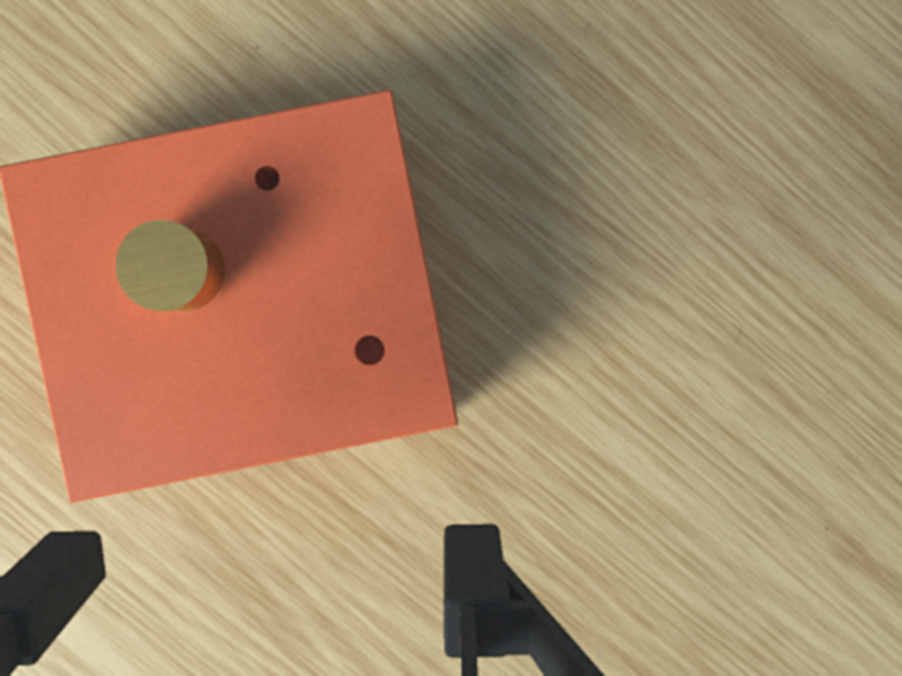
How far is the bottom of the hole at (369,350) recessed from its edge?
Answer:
~0.6cm.
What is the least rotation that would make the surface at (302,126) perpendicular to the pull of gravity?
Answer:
~0 degrees.
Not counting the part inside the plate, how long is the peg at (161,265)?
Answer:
~1.1cm.
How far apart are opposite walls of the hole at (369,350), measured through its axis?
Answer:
~0.6cm.
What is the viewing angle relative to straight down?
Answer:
~2 degrees.
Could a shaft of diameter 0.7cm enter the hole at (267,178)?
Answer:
No.
